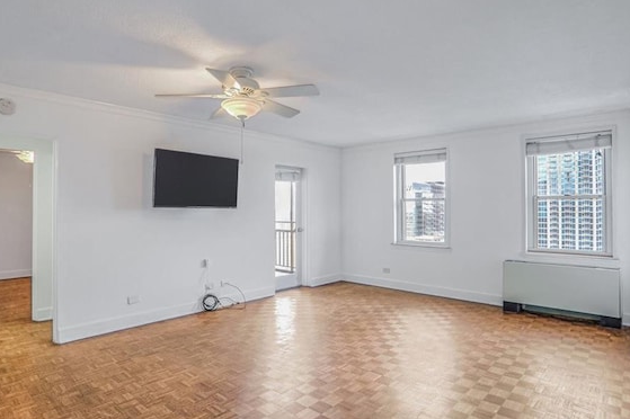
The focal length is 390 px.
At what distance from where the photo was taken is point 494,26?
7.79 feet

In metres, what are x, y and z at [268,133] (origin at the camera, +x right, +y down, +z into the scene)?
(-0.67, -1.11, 5.74)

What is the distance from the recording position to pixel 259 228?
227 inches

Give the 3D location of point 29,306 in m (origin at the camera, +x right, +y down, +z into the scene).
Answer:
(-3.90, 1.33, 5.45)

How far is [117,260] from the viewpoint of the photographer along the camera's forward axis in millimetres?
4310

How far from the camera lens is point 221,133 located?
17.2 feet

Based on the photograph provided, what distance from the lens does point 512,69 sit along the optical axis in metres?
3.12

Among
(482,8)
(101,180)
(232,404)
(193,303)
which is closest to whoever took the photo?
(482,8)

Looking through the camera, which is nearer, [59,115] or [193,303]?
[59,115]

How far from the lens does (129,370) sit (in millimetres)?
3238

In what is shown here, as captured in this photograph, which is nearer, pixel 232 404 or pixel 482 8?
pixel 482 8

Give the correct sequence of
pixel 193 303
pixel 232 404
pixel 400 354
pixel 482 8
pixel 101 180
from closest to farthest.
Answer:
pixel 482 8 < pixel 232 404 < pixel 400 354 < pixel 101 180 < pixel 193 303

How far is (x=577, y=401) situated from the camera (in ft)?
8.71

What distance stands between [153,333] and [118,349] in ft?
1.59

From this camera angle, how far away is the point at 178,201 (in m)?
4.49

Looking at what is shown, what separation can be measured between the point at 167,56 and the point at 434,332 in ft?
11.7

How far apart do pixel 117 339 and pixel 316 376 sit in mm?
2191

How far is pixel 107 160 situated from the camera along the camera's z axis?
4.22 meters

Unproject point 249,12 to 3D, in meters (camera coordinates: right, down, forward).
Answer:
(-0.37, -1.11, 2.21)

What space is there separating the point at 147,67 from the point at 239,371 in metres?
2.51

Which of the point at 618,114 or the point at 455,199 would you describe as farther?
the point at 455,199

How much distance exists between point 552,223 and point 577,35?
3.14 metres

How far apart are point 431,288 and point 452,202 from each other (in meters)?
1.35
